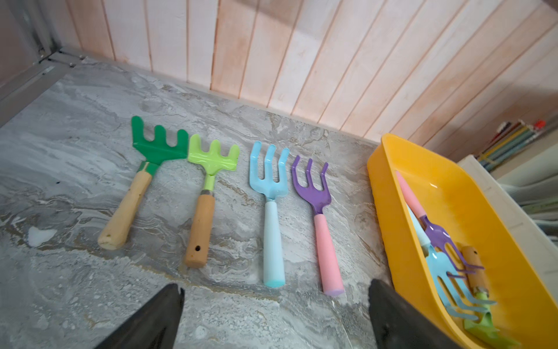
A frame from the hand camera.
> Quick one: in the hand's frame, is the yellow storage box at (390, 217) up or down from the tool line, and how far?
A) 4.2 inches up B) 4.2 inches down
B) 4.2 inches down
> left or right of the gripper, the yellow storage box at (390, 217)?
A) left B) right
B) right
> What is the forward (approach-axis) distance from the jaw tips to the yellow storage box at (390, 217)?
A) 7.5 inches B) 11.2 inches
A) 7.5 inches
